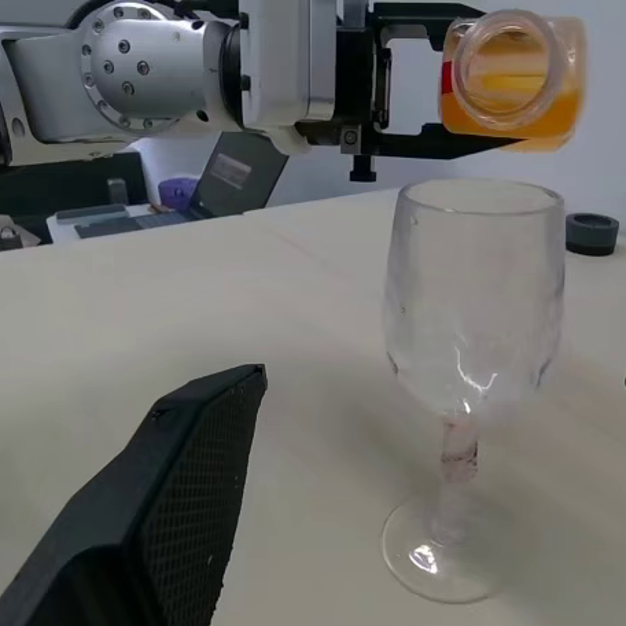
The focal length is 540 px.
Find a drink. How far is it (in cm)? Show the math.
Location: (516, 118)
Opposite edges: (443, 70), (584, 89)
Size in pixels = √((584 - 443)² + (89 - 70)²) = 142 px
Real size ≈ 5.9 cm
Depth = focal length × real size / size in pixels = 540 × 5.9 / 142 = 22.4 cm
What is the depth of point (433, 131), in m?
0.25
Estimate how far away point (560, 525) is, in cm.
28.4
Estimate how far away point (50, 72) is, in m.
0.26
